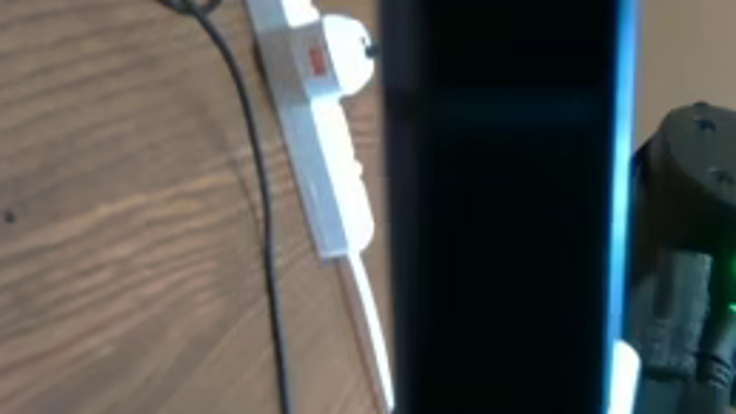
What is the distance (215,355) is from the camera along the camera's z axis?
46.5 cm

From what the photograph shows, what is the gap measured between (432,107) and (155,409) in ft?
1.25

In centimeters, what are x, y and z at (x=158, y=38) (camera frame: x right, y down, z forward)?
(-10.2, -8.4, 47.2)

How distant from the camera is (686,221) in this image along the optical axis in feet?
0.77

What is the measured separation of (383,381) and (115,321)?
303 millimetres

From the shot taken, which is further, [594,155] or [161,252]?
[161,252]

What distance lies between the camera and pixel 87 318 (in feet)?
1.24

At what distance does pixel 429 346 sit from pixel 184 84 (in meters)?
0.45

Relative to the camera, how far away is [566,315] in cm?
5.6

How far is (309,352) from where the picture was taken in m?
0.57

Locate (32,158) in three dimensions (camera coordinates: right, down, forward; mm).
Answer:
(-123, -19, 367)

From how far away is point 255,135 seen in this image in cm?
55.7

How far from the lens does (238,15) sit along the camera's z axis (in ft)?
1.85

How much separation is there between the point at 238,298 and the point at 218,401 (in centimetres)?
5.8

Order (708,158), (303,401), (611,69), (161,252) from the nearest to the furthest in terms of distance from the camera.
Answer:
1. (611,69)
2. (708,158)
3. (161,252)
4. (303,401)

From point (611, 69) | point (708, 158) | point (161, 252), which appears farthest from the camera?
point (161, 252)

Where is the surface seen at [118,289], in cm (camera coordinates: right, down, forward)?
(-9.9, 3.2, 40.2)

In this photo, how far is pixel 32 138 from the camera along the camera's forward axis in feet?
1.21

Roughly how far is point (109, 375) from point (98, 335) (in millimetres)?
16

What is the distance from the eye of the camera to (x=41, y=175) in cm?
36.8

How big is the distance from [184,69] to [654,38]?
0.58m

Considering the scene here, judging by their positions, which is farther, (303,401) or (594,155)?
(303,401)
